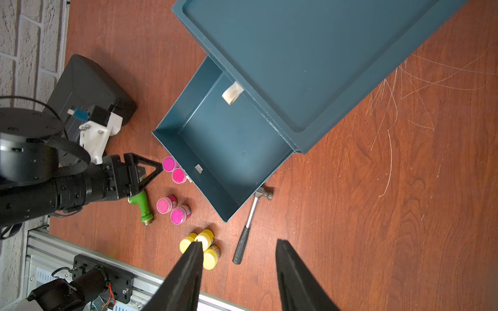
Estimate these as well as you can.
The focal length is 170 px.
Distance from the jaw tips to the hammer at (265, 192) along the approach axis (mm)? 222 mm forward.
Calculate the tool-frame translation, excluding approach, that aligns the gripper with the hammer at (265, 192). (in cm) Go 4.8 cm to the right and 13.9 cm down.
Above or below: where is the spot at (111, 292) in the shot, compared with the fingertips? In the shot, the spot at (111, 292) is below the fingertips.
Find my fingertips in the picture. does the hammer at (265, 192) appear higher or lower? In the picture, the hammer at (265, 192) appears higher than the fingertips.
